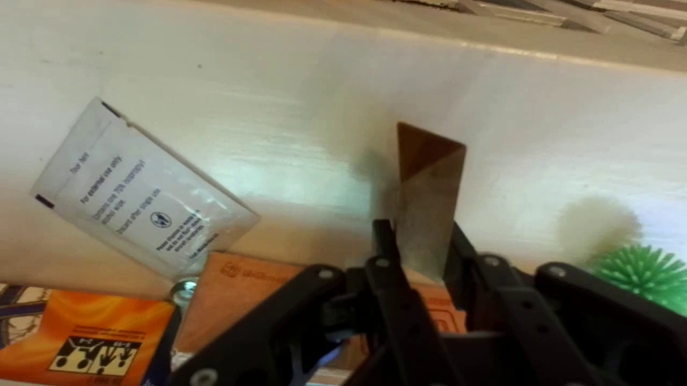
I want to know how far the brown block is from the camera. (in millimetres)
~134 mm
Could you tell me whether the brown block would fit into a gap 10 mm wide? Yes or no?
no
